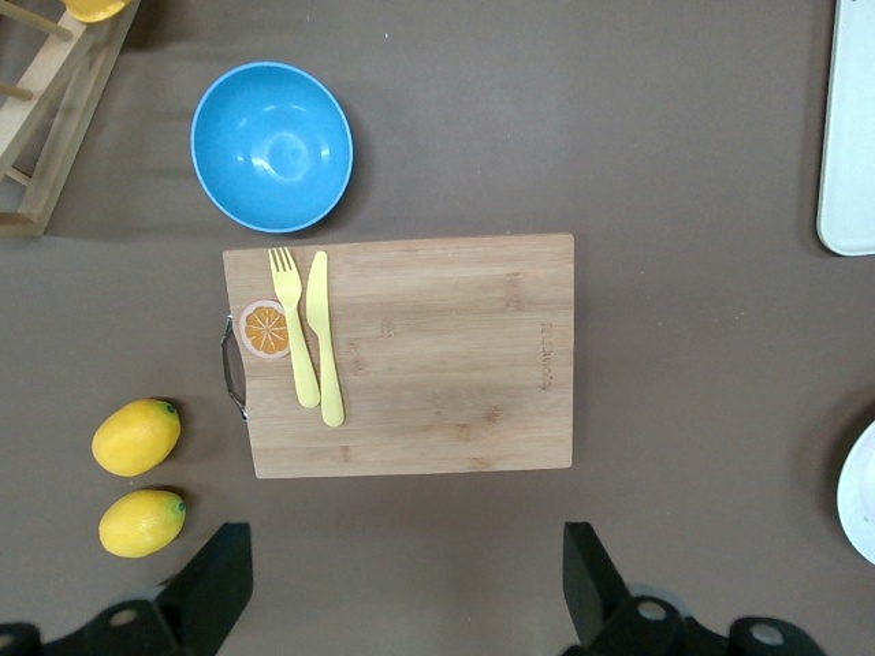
What's the spacing between the jaw tips and the yellow knife at (317, 283)? Tell me briefly.
=> Looks like 14.5 inches.
To get the tool pointing straight at the wooden cutting board at (454, 328), which way do I go and by how much? Tell me briefly.
=> About 0.9 inches right and 1.4 inches up.
Which side of the fingers is the orange at (263, 320) on, and how far over? Tell me briefly.
=> Estimate: 6.4 inches left.
How far off is the wooden cutting board at (454, 328) from whoever took this picture? Tell me briefly.
=> Somewhere near 20.1 inches.
I need the approach-axis distance from the fingertips to the orange at (263, 320). Tell me briefly.
=> 13.7 inches ahead.
State the up/down offset of the orange at (263, 320) from the gripper's pointing line in the gripper frame. Tell me briefly.
=> Looks like 1.8 inches up.
